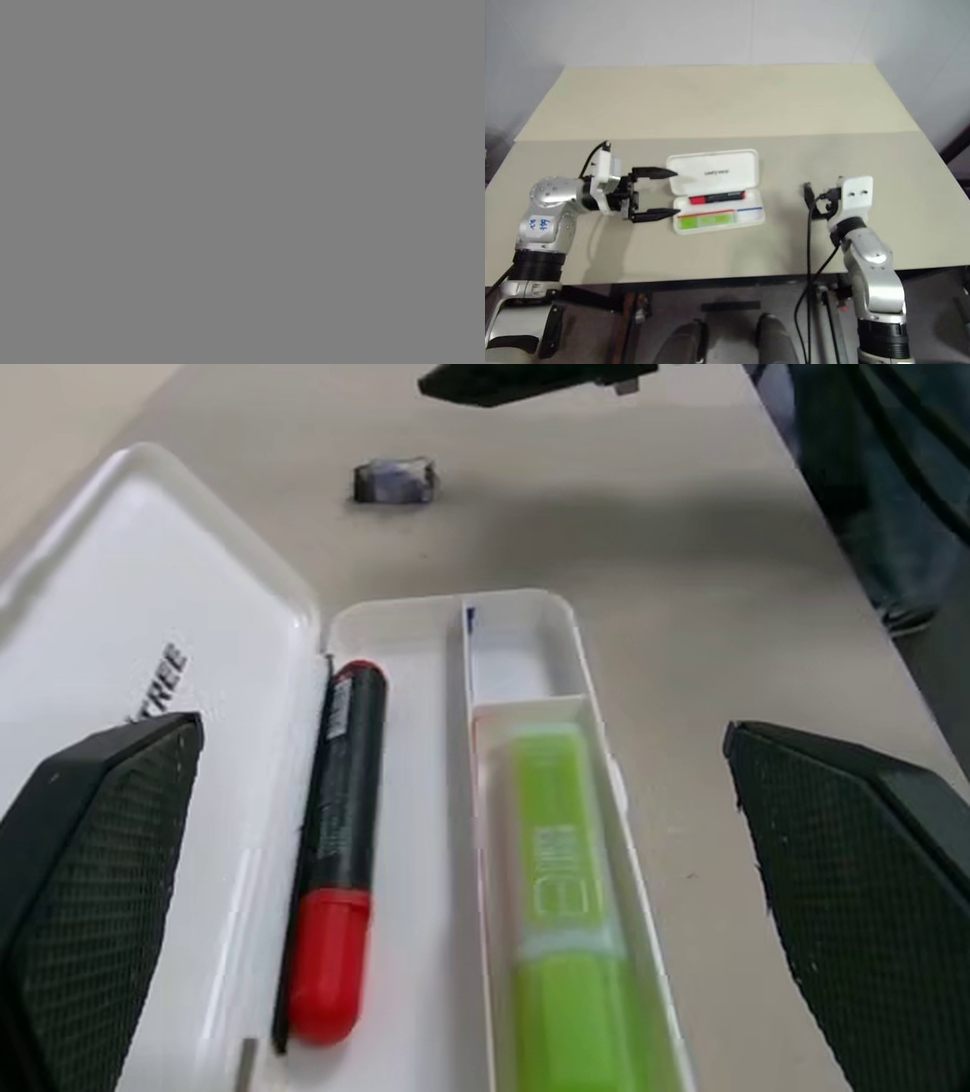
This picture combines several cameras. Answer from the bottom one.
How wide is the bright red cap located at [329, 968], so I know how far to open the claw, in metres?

around 0.015 m

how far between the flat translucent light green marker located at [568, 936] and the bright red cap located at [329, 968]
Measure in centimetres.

around 5.3 cm

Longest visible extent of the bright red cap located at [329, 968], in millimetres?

around 34 mm

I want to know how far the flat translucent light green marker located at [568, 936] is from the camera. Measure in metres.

around 0.172 m

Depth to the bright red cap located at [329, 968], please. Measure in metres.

around 0.172 m

